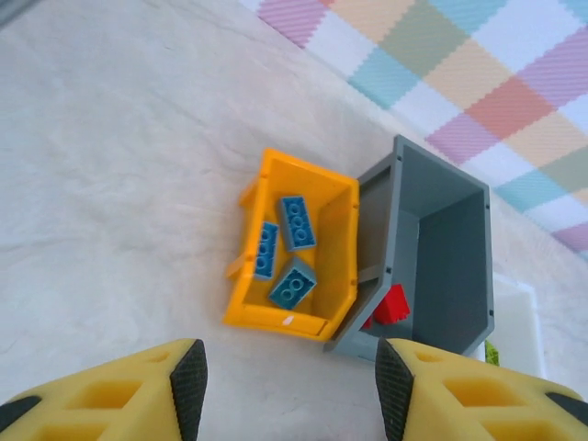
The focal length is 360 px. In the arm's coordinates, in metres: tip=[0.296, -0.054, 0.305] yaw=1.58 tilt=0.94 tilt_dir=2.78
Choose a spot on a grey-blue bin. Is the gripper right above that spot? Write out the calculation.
Grey-blue bin: at (450, 248)
Going straight down, the gripper lands at: (149, 368)
Offset right in the picture ≈ 0.347 m
Offset up in the picture ≈ 0.145 m
Picture right, in the arm's axes = (cos(yaw), sin(yaw)) = (cos(1.58), sin(1.58)) = (-0.009, 1.000)
Picture up, in the arm's axes = (-sin(yaw), cos(yaw)) = (-1.000, -0.009)
Move = offset right · picture right + offset up · picture up = 0.347 · (-0.009, 1.000) + 0.145 · (-1.000, -0.009) = (-0.148, 0.346) m
New position = tip + move = (0.296, -0.054) + (-0.148, 0.346) = (0.148, 0.292) m
Distance to move = √((-0.148)² + 0.346²) = 0.376 m
Lined up (within 0.02 m)? 0.376 ≥ 0.02, so no
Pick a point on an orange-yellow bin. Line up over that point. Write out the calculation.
Orange-yellow bin: at (276, 320)
Going straight down, the gripper lands at: (149, 368)
Offset right in the picture ≈ 0.109 m
Offset up in the picture ≈ 0.045 m
Picture right, in the arm's axes = (cos(yaw), sin(yaw)) = (cos(1.58), sin(1.58)) = (-0.009, 1.000)
Picture up, in the arm's axes = (-sin(yaw), cos(yaw)) = (-1.000, -0.009)
Move = offset right · picture right + offset up · picture up = 0.109 · (-0.009, 1.000) + 0.045 · (-1.000, -0.009) = (-0.046, 0.109) m
New position = tip + move = (0.296, -0.054) + (-0.046, 0.109) = (0.250, 0.055) m
Distance to move = √((-0.046)² + 0.109²) = 0.118 m
Lined up to begin with (within 0.02 m)? 0.118 ≥ 0.02, so no
